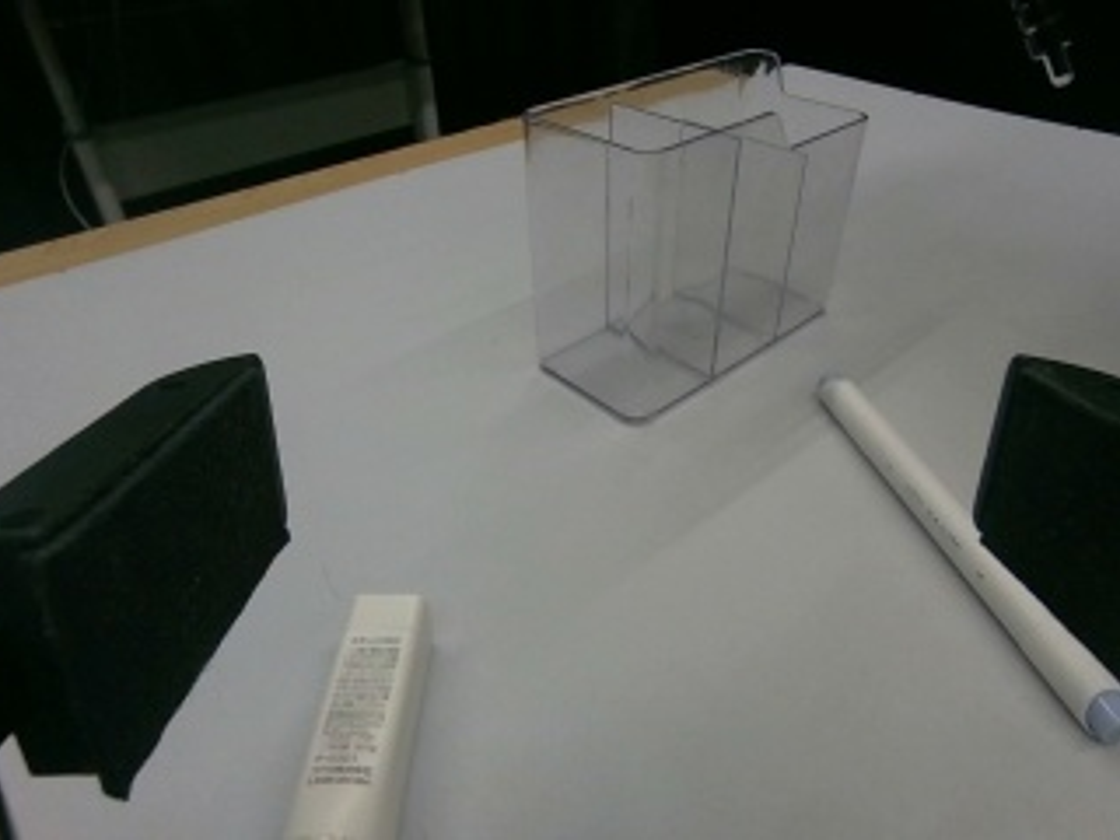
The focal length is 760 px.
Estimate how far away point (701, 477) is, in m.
0.26
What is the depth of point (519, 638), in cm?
21.1
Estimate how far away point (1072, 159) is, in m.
0.49
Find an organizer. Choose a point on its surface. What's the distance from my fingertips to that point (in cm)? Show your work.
Where the fingertips would meet: at (611, 387), depth ≈ 10.8 cm
Organizer: at (687, 166), depth ≈ 23.1 cm
Forward = object depth - fingertip depth = 23.1 - 10.8 = 12.3 cm
Right of the fingertips ≈ 2.9 cm
Down from the fingertips ≈ -7.3 cm
Distance = √(forward² + right² + down²) = √(12.3² + 2.9² + (-7.3)²) = 14.6 cm
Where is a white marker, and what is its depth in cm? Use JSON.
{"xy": [1093, 698], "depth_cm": 18.2}
